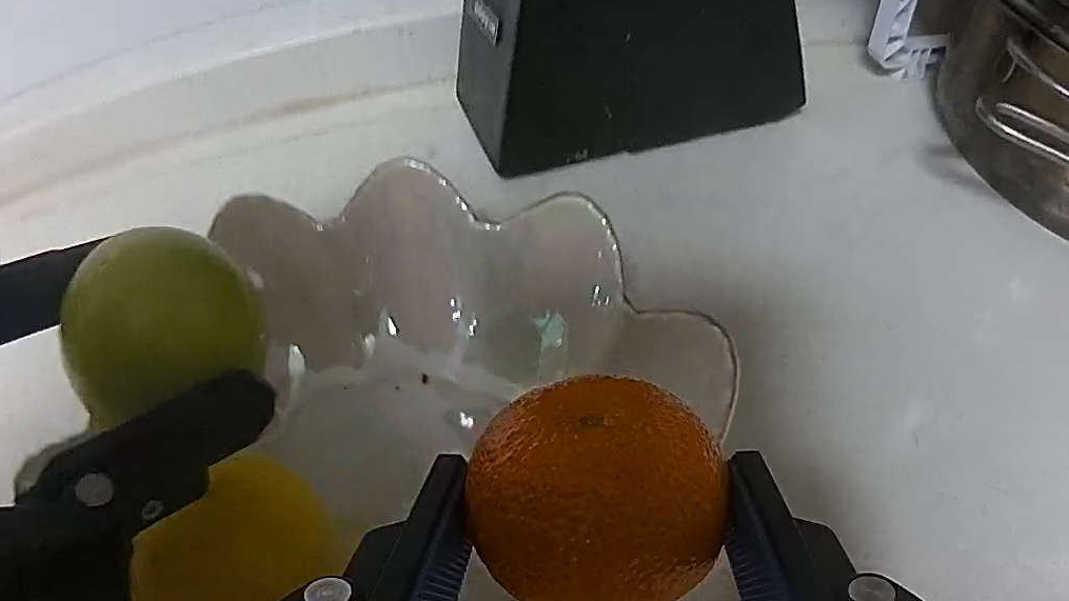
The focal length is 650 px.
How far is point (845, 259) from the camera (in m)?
0.273
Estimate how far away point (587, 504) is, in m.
0.098
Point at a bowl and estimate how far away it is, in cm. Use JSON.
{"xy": [414, 317], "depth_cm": 21.3}
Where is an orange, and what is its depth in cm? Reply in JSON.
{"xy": [595, 487], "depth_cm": 9.8}
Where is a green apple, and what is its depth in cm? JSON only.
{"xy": [156, 312], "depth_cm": 11.0}
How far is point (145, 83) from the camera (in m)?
0.294
